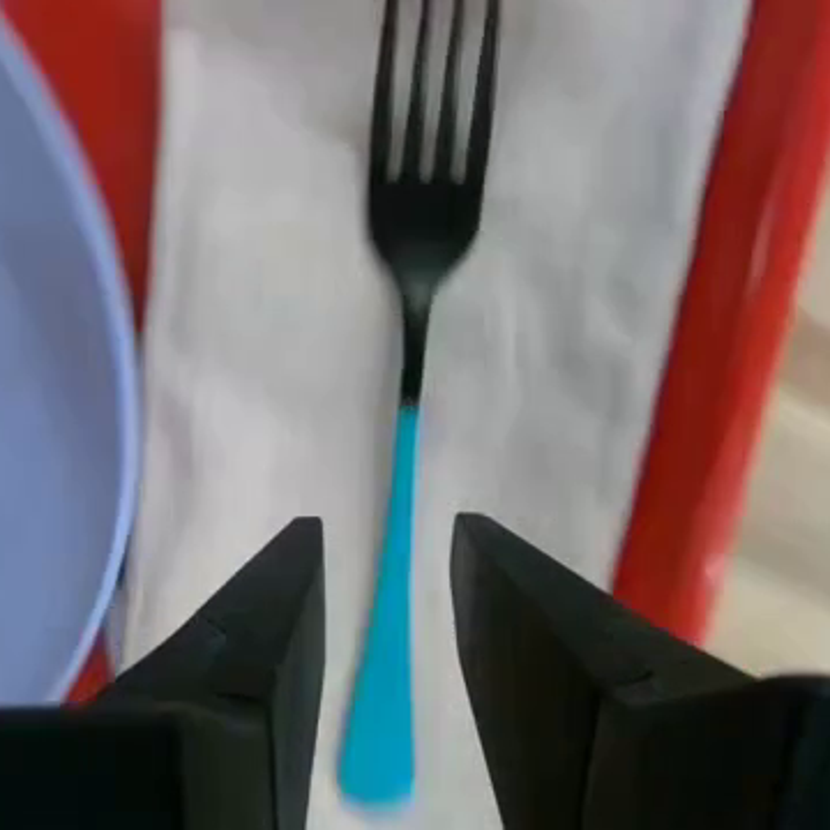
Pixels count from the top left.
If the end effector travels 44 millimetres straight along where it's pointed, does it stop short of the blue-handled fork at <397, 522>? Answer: yes
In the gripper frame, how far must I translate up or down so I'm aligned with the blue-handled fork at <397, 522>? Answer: down 33 millimetres
